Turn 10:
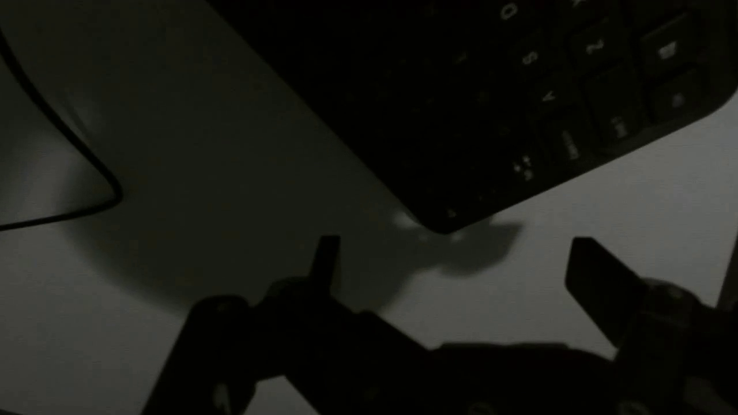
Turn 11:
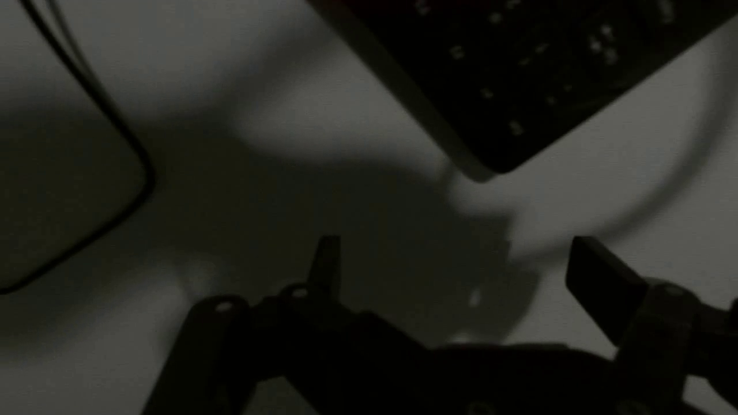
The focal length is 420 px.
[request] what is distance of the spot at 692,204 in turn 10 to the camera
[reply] 0.226m
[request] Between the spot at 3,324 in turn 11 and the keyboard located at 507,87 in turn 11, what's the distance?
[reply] 0.333m
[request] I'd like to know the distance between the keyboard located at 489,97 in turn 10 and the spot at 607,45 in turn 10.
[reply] 0.042m
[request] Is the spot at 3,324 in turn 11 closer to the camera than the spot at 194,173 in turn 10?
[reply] no
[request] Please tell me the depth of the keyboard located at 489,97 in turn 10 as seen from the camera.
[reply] 0.158m
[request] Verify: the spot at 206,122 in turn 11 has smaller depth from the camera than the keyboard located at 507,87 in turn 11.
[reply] no
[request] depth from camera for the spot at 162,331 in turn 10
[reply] 0.353m
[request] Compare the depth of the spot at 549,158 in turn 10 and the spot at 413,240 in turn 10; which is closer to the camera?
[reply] the spot at 549,158 in turn 10
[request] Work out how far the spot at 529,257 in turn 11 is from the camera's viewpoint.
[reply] 0.232m
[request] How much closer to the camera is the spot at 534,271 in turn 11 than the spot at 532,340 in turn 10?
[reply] 0.120m
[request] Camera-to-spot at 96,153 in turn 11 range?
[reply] 0.189m
